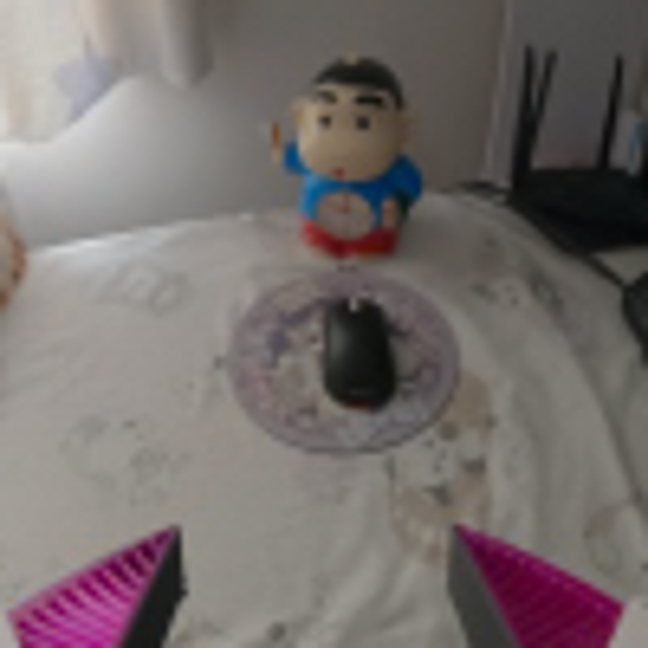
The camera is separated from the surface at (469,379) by 535 mm.
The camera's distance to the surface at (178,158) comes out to 880 mm.
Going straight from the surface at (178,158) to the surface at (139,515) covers 621 mm.
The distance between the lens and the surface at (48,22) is 569 mm.
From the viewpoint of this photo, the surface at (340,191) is 583 mm away.
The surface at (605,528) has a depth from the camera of 425 mm.
